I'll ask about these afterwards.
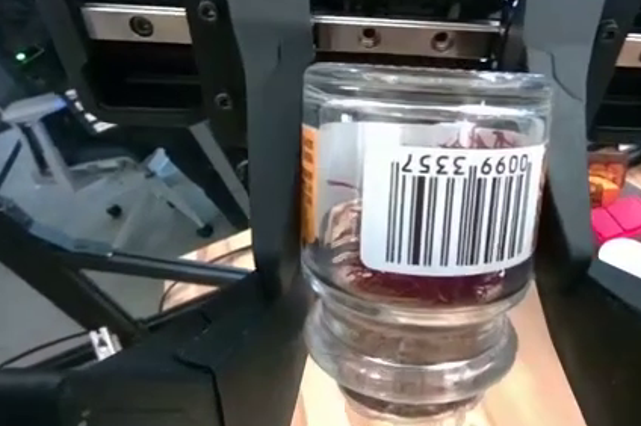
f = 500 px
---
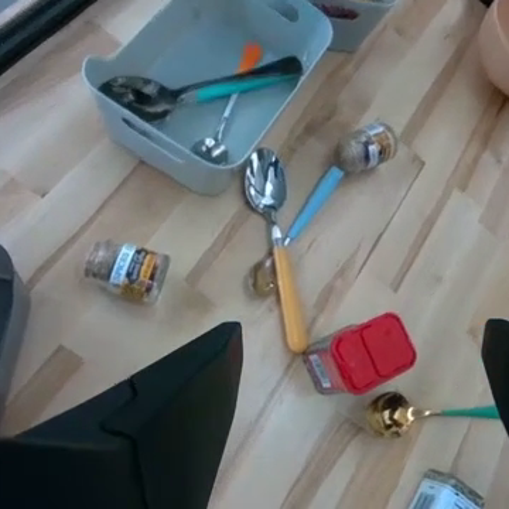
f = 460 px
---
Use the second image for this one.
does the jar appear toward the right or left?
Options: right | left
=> left
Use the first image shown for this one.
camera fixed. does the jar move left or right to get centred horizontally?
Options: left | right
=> left
